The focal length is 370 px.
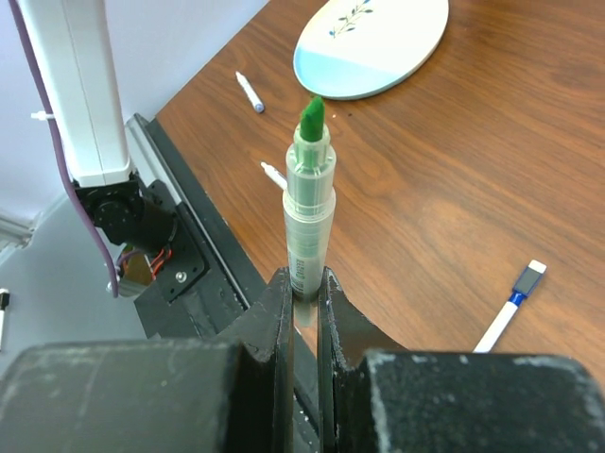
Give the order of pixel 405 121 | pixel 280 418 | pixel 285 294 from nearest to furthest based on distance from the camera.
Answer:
pixel 280 418, pixel 285 294, pixel 405 121

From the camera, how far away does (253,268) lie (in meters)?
0.435

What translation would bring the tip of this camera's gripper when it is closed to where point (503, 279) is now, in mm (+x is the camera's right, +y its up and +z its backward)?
(166, -23, -165)

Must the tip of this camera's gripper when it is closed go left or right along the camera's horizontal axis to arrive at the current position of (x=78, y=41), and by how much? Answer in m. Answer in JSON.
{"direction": "left", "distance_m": 0.183}

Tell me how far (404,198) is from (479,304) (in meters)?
0.128

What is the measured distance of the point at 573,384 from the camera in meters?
0.032

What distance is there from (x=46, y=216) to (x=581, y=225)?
80.8 centimetres

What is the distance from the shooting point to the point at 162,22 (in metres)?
0.601

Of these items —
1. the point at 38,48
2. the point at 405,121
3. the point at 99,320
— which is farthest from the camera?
the point at 99,320

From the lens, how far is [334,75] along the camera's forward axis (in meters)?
0.484

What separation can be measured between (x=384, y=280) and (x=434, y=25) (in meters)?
0.313

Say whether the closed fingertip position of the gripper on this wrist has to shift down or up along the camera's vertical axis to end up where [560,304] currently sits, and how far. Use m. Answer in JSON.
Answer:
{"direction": "down", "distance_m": 0.039}

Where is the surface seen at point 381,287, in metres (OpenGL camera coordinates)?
(0.069, -0.053, -0.359)

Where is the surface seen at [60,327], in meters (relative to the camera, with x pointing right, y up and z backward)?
(-0.367, -0.140, -0.541)

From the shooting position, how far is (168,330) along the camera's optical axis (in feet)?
1.461

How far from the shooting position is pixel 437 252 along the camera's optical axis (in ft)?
1.142

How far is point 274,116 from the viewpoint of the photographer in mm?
518

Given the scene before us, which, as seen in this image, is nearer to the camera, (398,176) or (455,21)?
(398,176)

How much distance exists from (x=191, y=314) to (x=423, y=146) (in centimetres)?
32.7

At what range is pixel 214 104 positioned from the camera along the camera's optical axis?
1.949 ft

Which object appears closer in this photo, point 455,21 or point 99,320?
point 455,21

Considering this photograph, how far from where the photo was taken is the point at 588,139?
0.326 m

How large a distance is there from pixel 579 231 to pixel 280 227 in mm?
291

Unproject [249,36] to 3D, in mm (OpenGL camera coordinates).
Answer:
(-103, 331, -622)

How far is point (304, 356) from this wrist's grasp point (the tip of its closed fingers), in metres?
0.243

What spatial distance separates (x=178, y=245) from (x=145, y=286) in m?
0.075

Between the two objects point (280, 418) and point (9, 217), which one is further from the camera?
point (9, 217)
